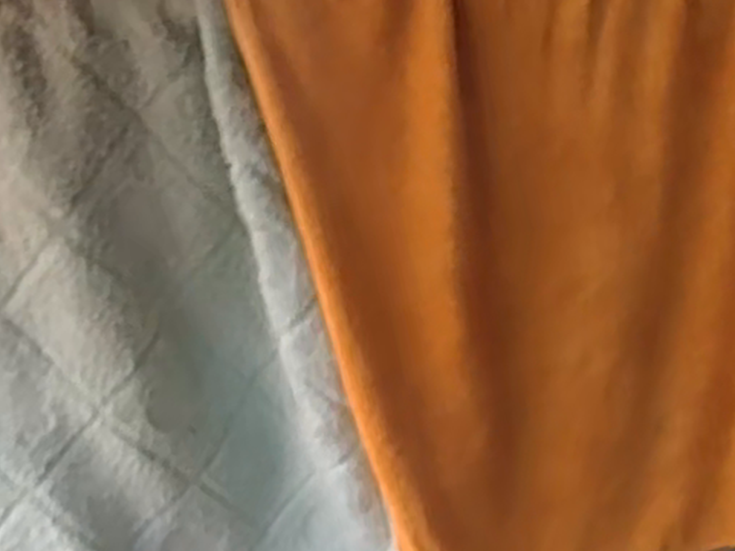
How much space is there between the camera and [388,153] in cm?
42.8

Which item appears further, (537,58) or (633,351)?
(633,351)

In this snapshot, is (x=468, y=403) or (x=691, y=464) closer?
(x=468, y=403)

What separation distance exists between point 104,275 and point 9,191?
0.172 feet

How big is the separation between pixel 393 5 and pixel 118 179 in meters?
0.14

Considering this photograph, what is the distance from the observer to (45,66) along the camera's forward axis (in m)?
0.41

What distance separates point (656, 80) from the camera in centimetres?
43.0

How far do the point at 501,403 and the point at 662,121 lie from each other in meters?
0.16

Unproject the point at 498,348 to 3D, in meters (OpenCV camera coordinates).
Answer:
(0.064, 0.036, 0.485)

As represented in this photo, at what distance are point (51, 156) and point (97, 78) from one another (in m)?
0.04

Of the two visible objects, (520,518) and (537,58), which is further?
(520,518)

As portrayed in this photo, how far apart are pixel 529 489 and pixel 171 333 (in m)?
0.20

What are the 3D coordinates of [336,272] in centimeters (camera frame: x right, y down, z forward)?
(-1.3, -0.2, 44.4)

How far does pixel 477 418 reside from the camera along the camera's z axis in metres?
0.50

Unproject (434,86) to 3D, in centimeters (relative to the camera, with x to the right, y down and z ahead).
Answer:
(2.8, -8.0, 41.8)

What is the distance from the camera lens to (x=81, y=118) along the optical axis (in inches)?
16.47

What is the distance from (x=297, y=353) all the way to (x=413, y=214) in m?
0.09

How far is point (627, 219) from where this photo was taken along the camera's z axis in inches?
18.09

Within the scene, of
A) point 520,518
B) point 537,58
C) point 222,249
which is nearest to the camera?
point 537,58

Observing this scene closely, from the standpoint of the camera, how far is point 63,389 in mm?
482

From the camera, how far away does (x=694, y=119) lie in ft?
1.46

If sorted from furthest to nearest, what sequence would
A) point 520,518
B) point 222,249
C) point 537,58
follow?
point 520,518 → point 222,249 → point 537,58

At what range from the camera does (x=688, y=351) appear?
0.51 metres
